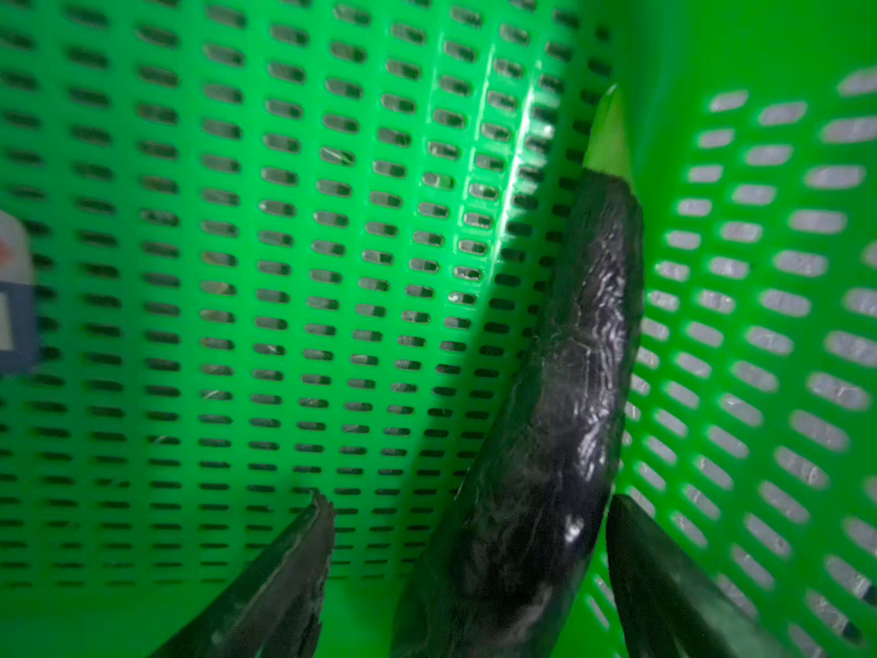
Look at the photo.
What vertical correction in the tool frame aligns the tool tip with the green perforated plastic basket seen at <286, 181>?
7.5 cm up

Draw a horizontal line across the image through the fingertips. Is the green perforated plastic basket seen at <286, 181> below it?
no

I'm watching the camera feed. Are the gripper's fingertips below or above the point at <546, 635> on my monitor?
above

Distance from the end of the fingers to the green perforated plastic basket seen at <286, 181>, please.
9.2 cm

